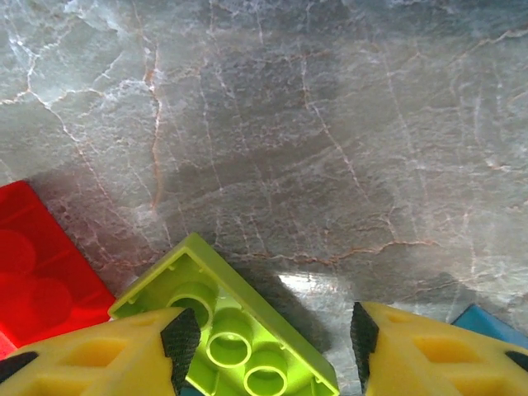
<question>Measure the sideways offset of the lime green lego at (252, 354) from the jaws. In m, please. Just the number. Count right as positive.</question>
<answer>-0.005</answer>
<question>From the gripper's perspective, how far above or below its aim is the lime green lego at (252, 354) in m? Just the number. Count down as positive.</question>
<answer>+0.015</answer>
